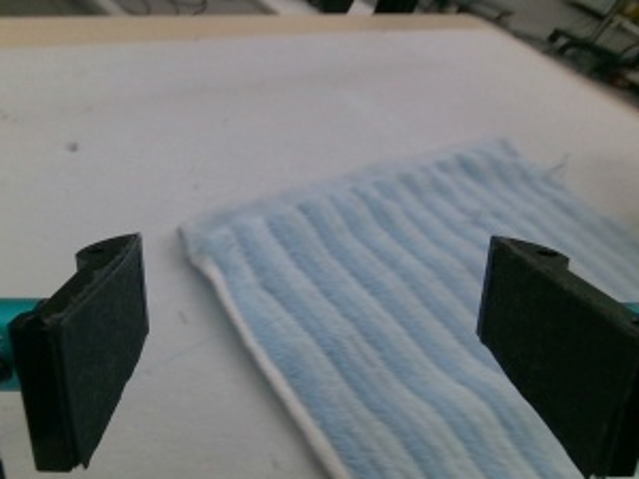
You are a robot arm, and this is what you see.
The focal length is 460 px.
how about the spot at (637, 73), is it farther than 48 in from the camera Yep.
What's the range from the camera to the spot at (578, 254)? The spot at (578, 254) sits about 275 mm away.
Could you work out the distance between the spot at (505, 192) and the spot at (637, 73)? That's roughly 3343 mm.
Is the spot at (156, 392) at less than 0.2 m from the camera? Yep.
